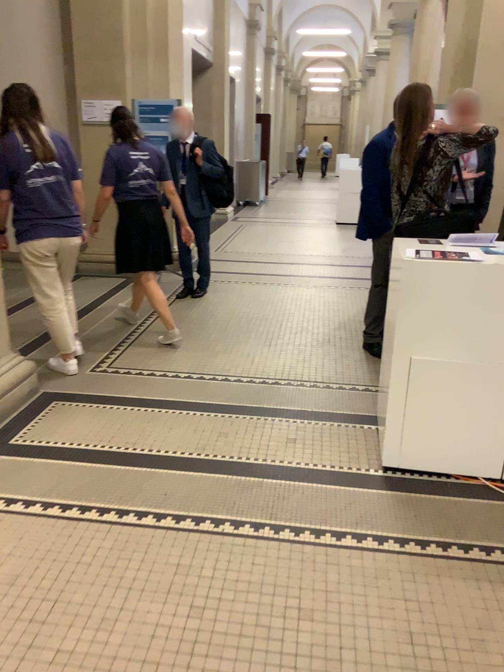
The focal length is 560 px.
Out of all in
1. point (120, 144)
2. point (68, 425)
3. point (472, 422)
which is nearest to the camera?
point (472, 422)

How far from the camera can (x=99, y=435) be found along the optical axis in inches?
111

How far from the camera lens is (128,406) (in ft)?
10.4

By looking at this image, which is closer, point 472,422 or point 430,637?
point 430,637

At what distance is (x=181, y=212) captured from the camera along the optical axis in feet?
13.9

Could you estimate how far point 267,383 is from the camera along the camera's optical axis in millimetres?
3529

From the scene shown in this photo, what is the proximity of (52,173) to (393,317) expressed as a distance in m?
2.09

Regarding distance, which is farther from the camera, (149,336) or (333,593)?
(149,336)

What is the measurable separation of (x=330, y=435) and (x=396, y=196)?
1407 mm

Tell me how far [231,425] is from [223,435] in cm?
12

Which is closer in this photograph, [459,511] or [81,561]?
[81,561]

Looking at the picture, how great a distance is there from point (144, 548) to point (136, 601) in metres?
0.23

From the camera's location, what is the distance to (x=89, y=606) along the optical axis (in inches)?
71.0

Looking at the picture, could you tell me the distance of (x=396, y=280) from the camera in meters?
2.33

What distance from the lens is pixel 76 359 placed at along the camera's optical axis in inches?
144

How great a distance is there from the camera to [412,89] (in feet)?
9.91

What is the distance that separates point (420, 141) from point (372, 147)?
74cm

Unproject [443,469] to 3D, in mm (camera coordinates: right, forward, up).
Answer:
(882, 2549, -647)

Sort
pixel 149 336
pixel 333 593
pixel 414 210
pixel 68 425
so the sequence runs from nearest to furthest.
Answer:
pixel 333 593 → pixel 68 425 → pixel 414 210 → pixel 149 336

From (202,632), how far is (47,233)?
7.69 ft

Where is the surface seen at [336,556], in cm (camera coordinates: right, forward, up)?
(31, 202, -83)

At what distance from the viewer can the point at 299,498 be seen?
7.67ft

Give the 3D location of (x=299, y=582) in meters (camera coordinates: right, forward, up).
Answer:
(0.17, 1.92, -0.87)
